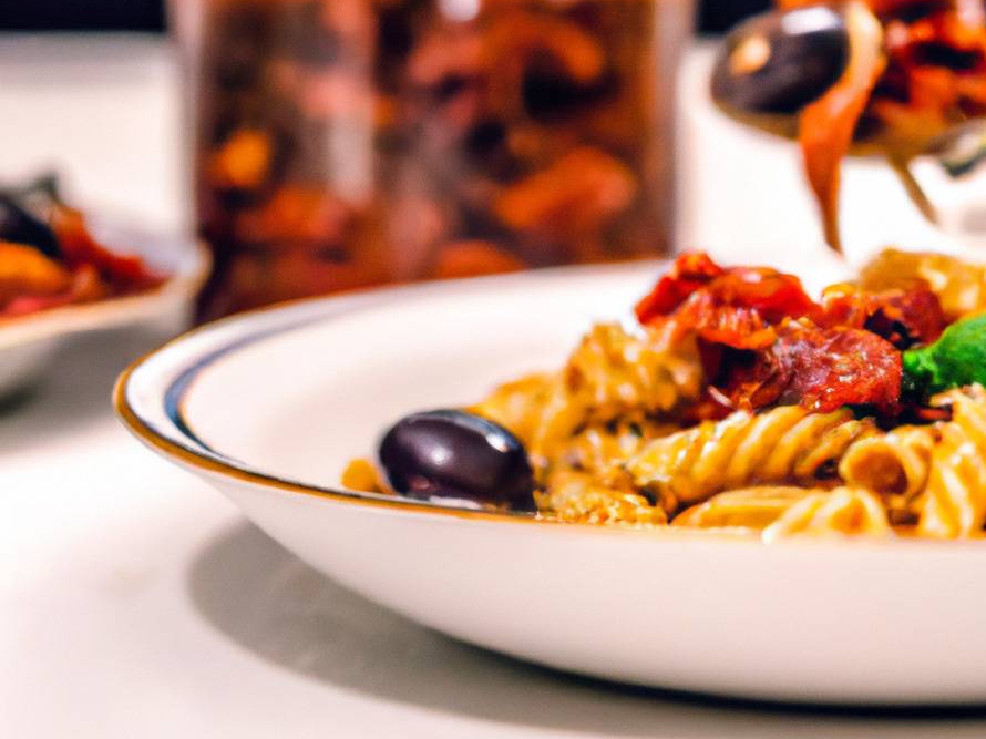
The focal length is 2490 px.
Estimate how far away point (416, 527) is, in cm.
30.6
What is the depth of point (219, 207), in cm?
52.8
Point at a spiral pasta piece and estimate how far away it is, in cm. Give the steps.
Location: (742, 453)
Endpoints: (630, 475), (873, 426)
Span in pixels = sqrt((873 - 630)^2 + (475 - 426)^2) = 248 px
Actual span ≈ 3.5 cm
Depth = focal length * actual span / span in pixels = 2490 * 3.5 / 248 = 35.1 cm
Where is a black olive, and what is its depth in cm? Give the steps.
Location: (456, 460)
Endpoints: (379, 442), (531, 476)
Span in pixels = sqrt((531 - 379)^2 + (476 - 442)^2) = 156 px
Actual span ≈ 2.3 cm
Depth = focal length * actual span / span in pixels = 2490 * 2.3 / 156 = 36.7 cm
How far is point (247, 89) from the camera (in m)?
0.53
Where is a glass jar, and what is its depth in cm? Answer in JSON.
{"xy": [430, 20], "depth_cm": 52.2}
